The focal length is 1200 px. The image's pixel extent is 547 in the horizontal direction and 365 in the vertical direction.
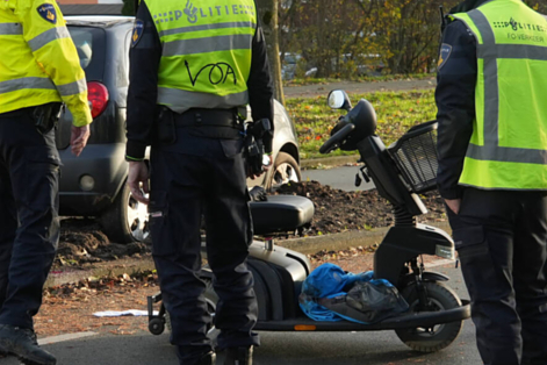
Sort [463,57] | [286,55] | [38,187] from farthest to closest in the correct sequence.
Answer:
1. [286,55]
2. [38,187]
3. [463,57]

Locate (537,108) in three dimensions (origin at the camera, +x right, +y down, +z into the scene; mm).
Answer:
(1035, -290, 4755)

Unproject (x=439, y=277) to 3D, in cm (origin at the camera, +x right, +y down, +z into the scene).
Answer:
(83, 47, 608)

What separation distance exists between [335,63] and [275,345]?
25.9m

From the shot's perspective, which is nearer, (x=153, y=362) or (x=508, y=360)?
(x=508, y=360)

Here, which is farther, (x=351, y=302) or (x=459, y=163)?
(x=351, y=302)

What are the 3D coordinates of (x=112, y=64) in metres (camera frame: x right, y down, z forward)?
(-1.18, -0.86, 8.74)

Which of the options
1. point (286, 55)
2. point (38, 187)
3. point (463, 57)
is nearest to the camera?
point (463, 57)

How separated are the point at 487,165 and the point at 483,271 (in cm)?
42

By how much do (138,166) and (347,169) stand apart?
10739mm

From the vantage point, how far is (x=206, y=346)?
519cm

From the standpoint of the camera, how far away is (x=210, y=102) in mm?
5153

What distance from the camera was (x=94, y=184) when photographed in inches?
340

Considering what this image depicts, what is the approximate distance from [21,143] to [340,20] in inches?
1024

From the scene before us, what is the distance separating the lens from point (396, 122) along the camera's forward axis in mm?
19648

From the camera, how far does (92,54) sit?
8742 mm

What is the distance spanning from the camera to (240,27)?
17.2 feet

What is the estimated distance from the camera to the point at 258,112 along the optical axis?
545cm

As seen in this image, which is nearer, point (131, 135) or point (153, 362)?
point (131, 135)

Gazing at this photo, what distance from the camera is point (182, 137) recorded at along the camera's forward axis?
5.14 m

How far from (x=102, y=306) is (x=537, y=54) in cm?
361

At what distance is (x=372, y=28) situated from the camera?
3145 centimetres

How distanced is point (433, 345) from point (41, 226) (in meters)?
2.07
